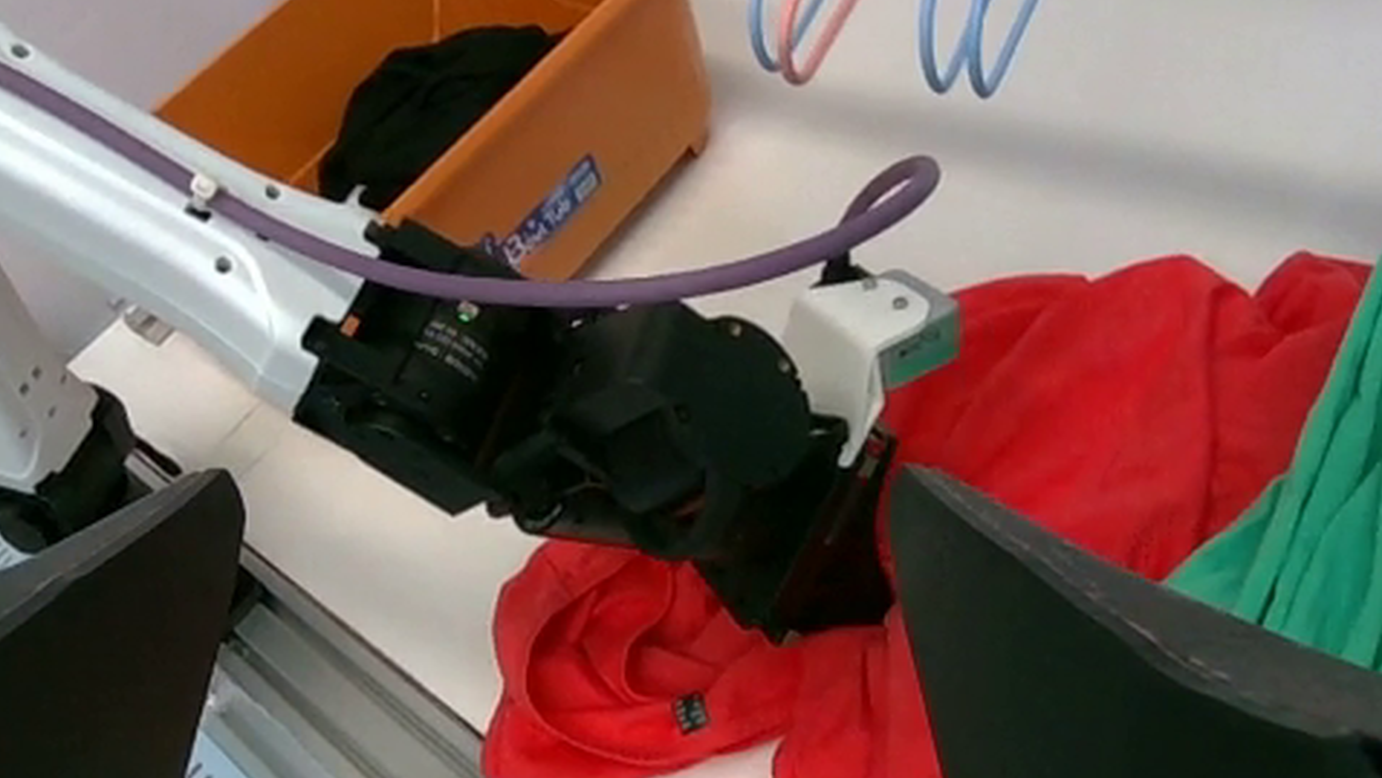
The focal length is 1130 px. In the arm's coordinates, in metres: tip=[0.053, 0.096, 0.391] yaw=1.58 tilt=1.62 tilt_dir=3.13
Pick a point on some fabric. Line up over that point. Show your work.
Fabric: pixel (1360, 556)
Where the gripper would land: below the picture
Gap right in the picture ≈ 0.192 m
Gap up in the picture ≈ 0.123 m
Picture right, in the arm's axes = (cos(yaw), sin(yaw)) = (cos(1.58), sin(1.58)) = (-0.009, 1.000)
Picture up, in the arm's axes = (-sin(yaw), cos(yaw)) = (-1.000, -0.009)
Move = gap right * picture right + gap up * picture up = 0.192 * (-0.009, 1.000) + 0.123 * (-1.000, -0.009) = (-0.125, 0.191) m
Target = tip + move = (0.053, 0.096) + (-0.125, 0.191) = (-0.072, 0.287) m
Distance to move = sqrt((-0.125)^2 + 0.191^2) = 0.228 m
Lined up already (within 0.02 m)? 0.228 >= 0.02, so no
